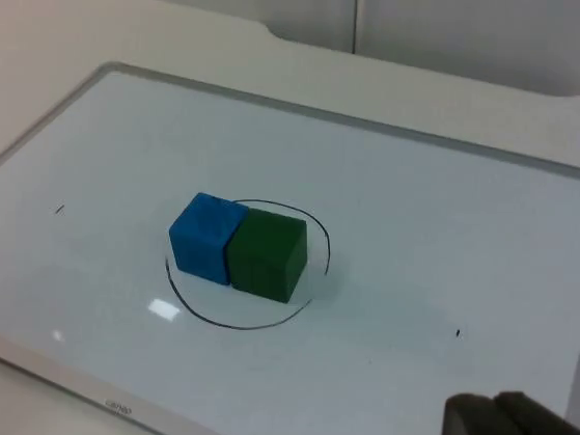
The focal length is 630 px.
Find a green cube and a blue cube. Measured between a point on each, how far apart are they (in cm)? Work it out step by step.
Green cube: at (267, 249), depth ≈ 47.3 cm
Blue cube: at (200, 234), depth ≈ 48.9 cm
Offset in the image plane ≈ 5.3 cm
Depth offset = 48.9 - 47.3 = 1.6 cm
Straight-line distance = √(offset in the image plane² + depth offset²) = √(5.3² + 1.6²) = 5.5 cm
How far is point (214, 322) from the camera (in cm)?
49.3
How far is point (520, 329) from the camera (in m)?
0.468
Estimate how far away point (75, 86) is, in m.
0.745
